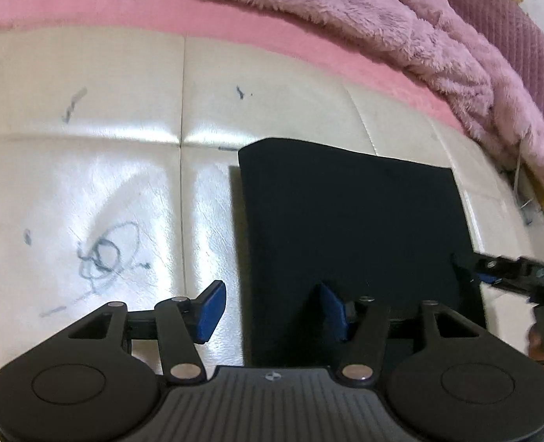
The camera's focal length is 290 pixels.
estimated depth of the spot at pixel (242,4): 29 centimeters
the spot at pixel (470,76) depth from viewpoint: 45 centimeters
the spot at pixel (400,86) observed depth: 43 centimeters
